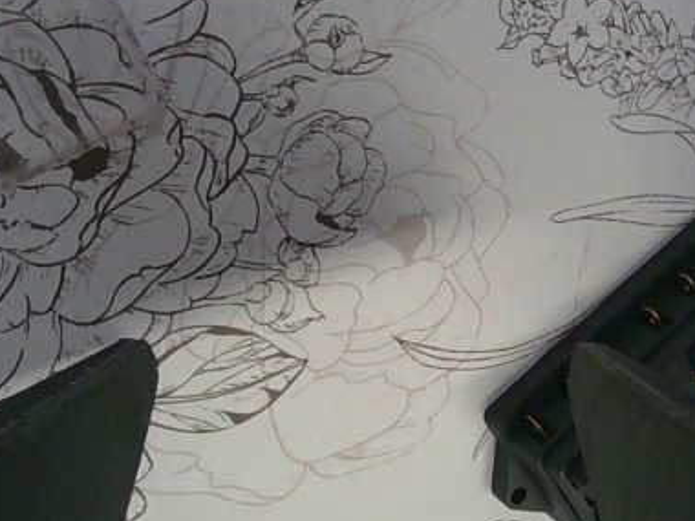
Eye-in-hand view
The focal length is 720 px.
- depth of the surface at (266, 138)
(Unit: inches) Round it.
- 6 inches
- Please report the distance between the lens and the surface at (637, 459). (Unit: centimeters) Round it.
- 11 centimeters
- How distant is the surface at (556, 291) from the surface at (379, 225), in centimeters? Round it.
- 6 centimeters
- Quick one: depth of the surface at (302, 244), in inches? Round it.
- 7 inches
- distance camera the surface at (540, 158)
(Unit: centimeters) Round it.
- 19 centimeters
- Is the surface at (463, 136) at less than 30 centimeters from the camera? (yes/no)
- Yes
